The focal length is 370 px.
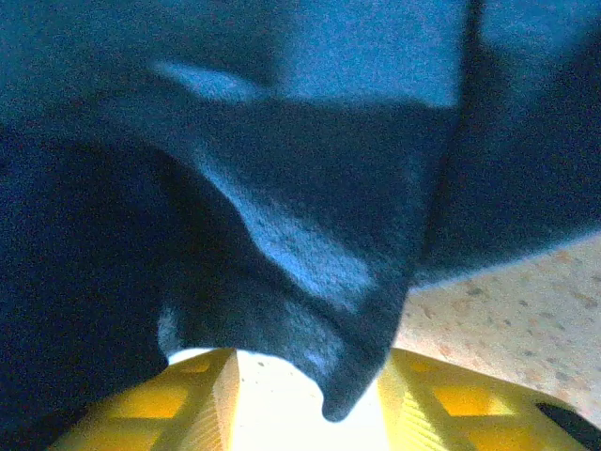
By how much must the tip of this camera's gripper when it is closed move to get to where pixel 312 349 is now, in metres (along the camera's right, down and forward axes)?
(0.002, 0.001, 0.014)

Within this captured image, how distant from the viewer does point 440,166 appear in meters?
0.073

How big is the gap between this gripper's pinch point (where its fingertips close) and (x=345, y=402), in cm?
3.0

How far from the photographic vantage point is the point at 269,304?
109 mm

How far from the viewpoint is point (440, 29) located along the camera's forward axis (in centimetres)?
6.0

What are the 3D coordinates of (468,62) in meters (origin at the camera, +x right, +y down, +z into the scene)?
(0.028, -0.028, 0.062)

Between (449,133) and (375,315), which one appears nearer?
(449,133)

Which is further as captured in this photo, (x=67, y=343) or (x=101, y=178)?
(x=101, y=178)

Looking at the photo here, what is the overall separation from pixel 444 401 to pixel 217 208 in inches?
2.78

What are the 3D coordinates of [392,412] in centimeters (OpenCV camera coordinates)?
(2.0, 3.9, 7.8)

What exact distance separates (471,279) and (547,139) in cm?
3.4

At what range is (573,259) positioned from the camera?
69 mm

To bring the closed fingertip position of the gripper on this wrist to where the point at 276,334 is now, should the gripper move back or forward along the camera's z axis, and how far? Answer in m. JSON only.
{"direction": "forward", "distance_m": 0.019}

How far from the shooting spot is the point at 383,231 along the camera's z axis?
8.3cm

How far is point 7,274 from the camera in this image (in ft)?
0.209

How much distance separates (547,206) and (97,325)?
8.7cm

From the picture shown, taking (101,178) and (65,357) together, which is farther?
(101,178)

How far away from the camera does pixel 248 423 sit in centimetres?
19.2

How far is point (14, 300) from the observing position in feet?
0.202

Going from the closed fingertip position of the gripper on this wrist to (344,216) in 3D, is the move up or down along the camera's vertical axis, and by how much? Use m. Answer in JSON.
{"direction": "up", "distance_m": 0.038}

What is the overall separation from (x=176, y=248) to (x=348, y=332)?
53 mm

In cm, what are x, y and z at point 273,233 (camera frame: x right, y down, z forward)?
(-0.7, 0.1, 9.5)

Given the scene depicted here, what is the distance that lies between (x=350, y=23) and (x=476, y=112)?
0.028 m

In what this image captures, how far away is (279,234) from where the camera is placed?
0.095m
